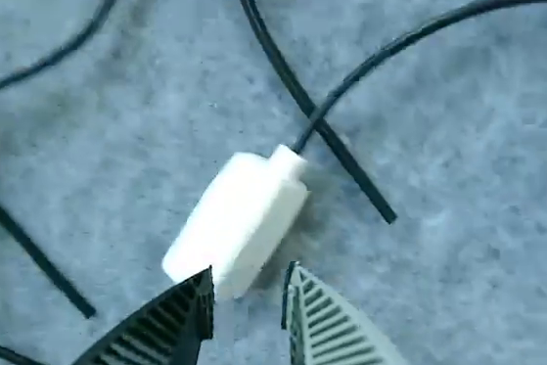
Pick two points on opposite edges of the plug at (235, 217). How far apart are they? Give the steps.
Physical span ≈ 3.0 cm
Opposite edges: (203, 196), (277, 245)
Apparent span = √((277 - 203)² + (245 - 196)²) = 89 px
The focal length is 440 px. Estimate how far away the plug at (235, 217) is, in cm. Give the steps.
Distance from the camera = focal length × physical span / apparent span = 440 × 3.0 / 89 = 14.8 cm
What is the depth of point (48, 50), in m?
0.162
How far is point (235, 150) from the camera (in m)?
0.156
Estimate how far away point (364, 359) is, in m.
0.090
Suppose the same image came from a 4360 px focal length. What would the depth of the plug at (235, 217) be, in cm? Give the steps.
Distance from the camera = focal length × physical span / apparent span = 4360 × 3.0 / 89 = 147.0 cm
